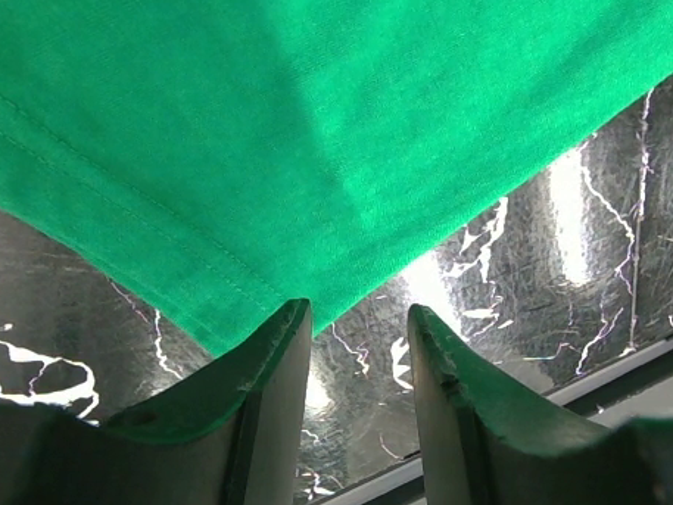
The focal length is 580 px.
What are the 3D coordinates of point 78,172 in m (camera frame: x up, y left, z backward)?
(0.018, 0.058, -0.133)

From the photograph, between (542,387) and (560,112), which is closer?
(560,112)

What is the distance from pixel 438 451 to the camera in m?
0.106

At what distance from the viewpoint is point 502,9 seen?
5.39 inches

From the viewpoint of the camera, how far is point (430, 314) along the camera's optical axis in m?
0.134

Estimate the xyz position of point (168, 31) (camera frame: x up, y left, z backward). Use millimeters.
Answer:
(46, 35, -120)

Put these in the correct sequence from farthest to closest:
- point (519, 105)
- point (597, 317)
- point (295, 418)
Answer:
point (597, 317) > point (519, 105) > point (295, 418)

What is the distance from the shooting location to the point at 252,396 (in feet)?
0.289

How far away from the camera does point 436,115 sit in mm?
152

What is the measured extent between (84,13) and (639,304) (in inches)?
9.25

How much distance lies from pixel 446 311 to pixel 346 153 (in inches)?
3.34

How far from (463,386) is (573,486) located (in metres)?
0.044

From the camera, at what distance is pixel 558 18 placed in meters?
0.143

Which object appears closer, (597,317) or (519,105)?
(519,105)

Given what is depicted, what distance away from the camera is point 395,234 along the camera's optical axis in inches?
6.76

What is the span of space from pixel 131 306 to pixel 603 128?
0.503 ft

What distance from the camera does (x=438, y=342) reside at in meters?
0.112

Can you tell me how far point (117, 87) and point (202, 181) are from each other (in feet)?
0.098

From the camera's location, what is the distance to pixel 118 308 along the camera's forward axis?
0.168m

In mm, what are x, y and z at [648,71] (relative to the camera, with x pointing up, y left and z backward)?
(53, -91, -160)

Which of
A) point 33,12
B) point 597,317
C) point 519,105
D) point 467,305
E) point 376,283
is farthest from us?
point 597,317

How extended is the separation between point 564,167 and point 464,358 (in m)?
0.104
